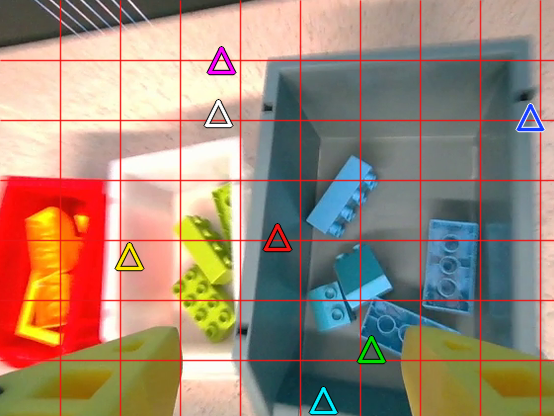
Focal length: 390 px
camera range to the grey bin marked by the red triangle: 10.0 inches.
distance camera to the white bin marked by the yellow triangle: 12.6 inches.
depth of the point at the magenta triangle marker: 16.1 inches.
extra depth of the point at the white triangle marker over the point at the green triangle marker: 3.7 inches.
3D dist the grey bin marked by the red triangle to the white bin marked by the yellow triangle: 5.5 inches.
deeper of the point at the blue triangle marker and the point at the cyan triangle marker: The point at the cyan triangle marker.
